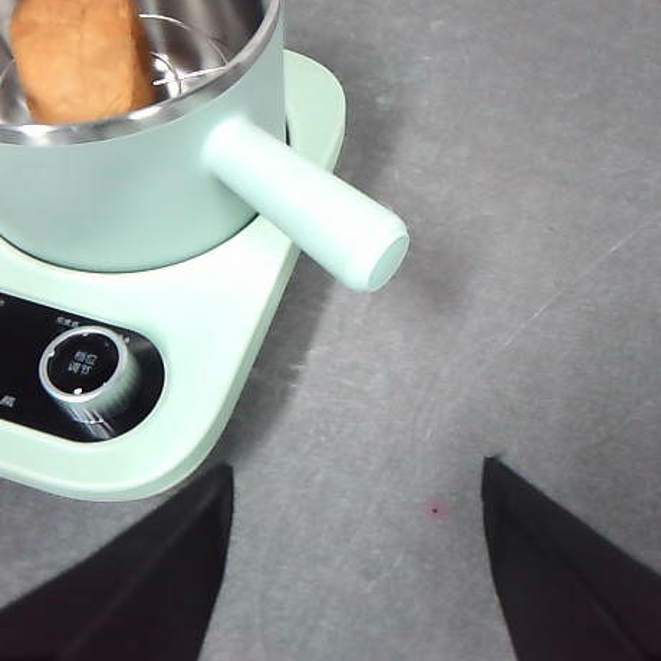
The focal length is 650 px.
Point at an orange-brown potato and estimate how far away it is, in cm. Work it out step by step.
Pixel: (79, 48)
Edge pixels: (14, 59), (143, 39)
Size in the image = √((143 − 14)² + (59 − 39)²) = 131 px
True size ≈ 4.9 cm
Depth = focal length × true size ÷ size in the image = 650 × 4.9 ÷ 131 = 24.3 cm
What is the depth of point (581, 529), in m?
0.094
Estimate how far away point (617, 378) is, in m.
0.342
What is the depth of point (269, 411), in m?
0.325
